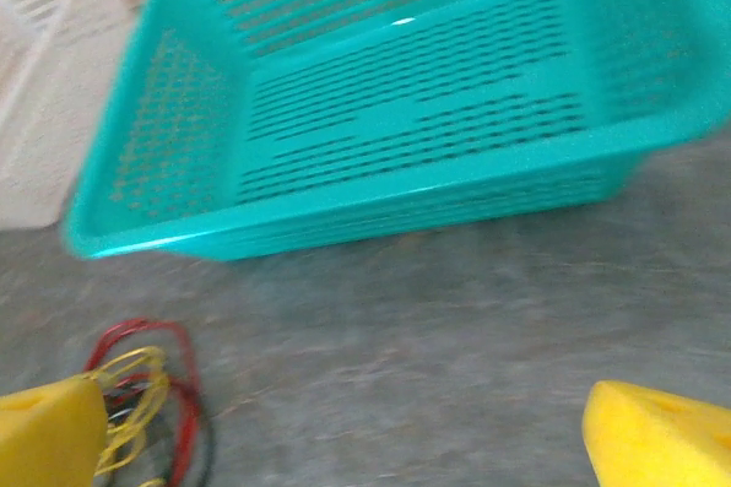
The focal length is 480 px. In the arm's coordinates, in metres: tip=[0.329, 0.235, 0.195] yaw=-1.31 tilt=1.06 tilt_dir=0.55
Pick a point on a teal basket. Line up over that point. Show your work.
Teal basket: pixel (323, 88)
Spot straight below the gripper: (512, 462)
Gap right in the image ~ -0.102 m
Gap up in the image ~ 0.285 m
Image right, in the arm's axes = (cos(yaw), sin(yaw)) = (cos(-1.31), sin(-1.31)) = (0.258, -0.966)
Image up, in the arm's axes = (-sin(yaw), cos(yaw)) = (0.966, 0.258)
Move = gap right * image right + gap up * image up = -0.102 * (0.258, -0.966) + 0.285 * (0.966, 0.258) = (0.249, 0.172) m
Target = tip + move = (0.329, 0.235) + (0.249, 0.172) = (0.578, 0.407) m
Length of the move = sqrt(0.249**2 + 0.172**2) = 0.303 m
Lined up before moving (within 0.02 m)? 0.303 >= 0.02, so no
